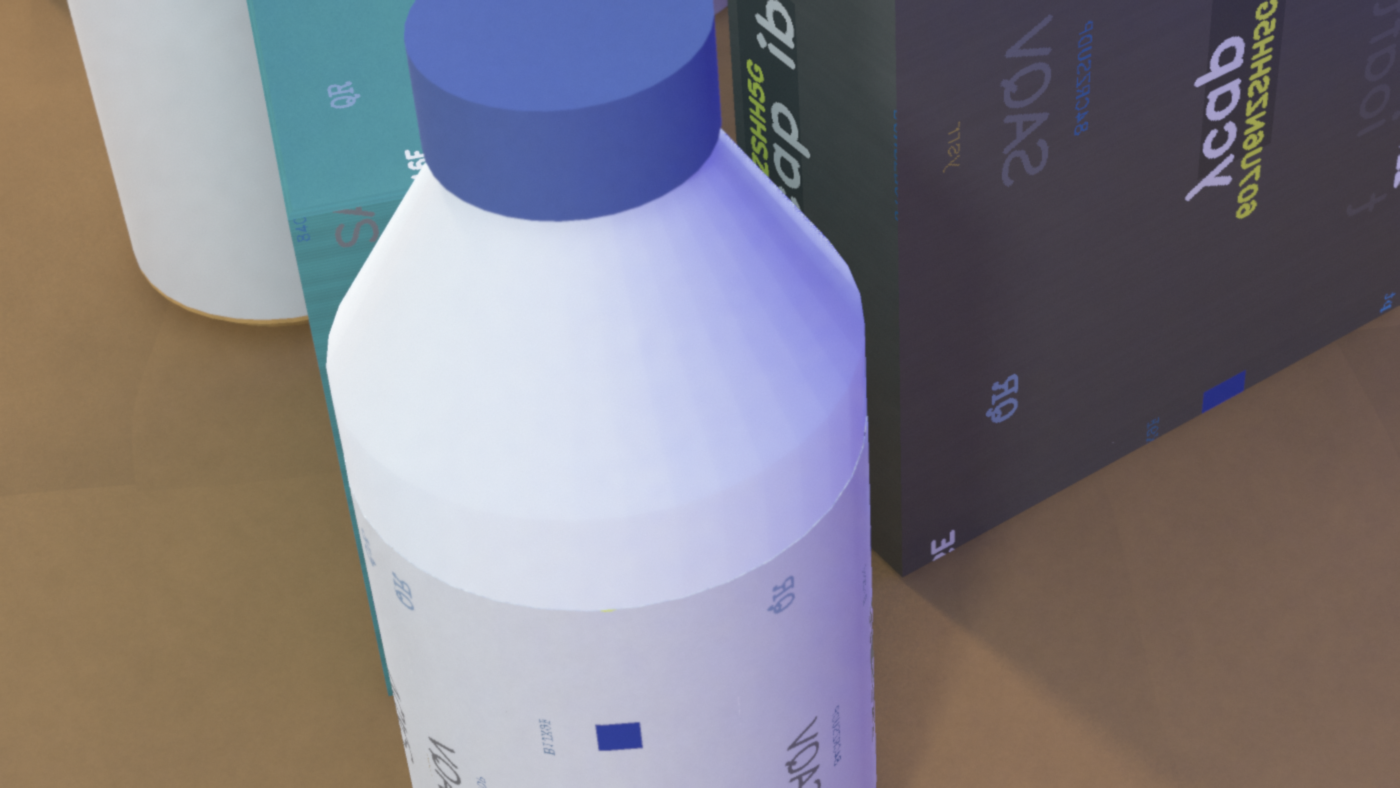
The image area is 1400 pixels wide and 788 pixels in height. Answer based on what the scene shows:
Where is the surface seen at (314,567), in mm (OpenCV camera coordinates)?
(-56, 25, 383)

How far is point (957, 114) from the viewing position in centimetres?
32.5

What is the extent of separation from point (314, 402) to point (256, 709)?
6.3cm

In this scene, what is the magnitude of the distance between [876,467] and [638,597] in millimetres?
104

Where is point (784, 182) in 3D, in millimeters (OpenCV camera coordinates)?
(11, -28, 352)

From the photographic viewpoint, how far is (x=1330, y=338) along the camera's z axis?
15.88 inches

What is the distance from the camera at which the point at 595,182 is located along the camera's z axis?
0.812 feet

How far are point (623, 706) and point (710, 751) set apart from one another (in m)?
0.01

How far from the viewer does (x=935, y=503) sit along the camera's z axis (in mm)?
367

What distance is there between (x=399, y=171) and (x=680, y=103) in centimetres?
7.1

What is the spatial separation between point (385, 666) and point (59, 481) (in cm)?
7.3

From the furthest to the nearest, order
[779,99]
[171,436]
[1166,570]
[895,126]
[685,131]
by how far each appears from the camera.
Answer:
[171,436] > [1166,570] > [779,99] > [895,126] > [685,131]

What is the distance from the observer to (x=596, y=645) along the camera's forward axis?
0.27m

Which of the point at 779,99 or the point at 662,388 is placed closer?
the point at 662,388

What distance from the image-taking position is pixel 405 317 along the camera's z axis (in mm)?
263

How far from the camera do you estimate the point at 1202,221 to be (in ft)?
1.20

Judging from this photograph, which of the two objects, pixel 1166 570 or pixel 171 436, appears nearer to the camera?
pixel 1166 570

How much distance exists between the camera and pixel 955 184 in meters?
0.33

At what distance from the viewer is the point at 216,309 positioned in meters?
0.42

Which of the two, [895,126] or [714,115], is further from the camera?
[895,126]

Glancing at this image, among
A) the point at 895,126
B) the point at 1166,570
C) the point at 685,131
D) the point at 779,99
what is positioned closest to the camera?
the point at 685,131

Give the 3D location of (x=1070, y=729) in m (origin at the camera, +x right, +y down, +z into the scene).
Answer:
(0.050, 0.045, 0.351)

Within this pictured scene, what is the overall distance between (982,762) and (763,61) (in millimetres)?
97
